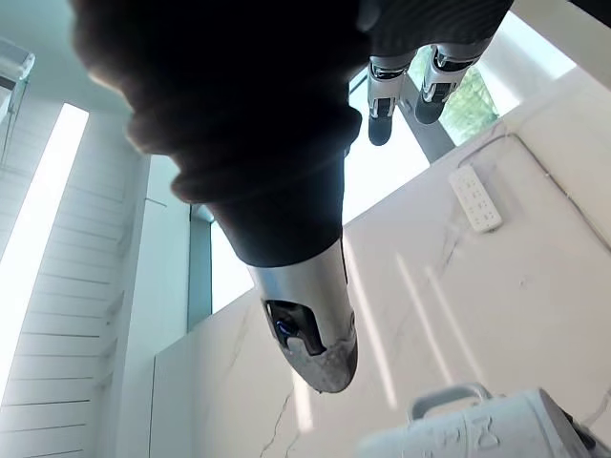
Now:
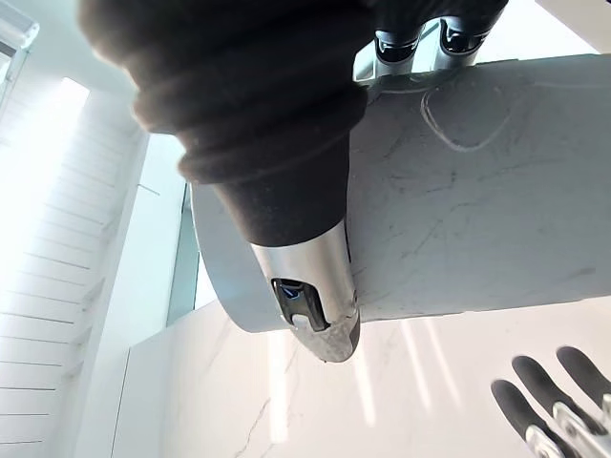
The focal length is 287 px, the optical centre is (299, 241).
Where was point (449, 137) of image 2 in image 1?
moved
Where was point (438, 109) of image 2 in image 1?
moved
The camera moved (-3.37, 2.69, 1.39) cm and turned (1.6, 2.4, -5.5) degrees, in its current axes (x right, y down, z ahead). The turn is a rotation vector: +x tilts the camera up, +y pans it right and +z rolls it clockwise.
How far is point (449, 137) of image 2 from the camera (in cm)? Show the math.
Same point in image 1: it moved, so can't triangulate
Depth ≈ 8.0 cm
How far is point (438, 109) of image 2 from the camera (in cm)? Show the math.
Same point in image 1: it moved, so can't triangulate
Depth ≈ 8.1 cm
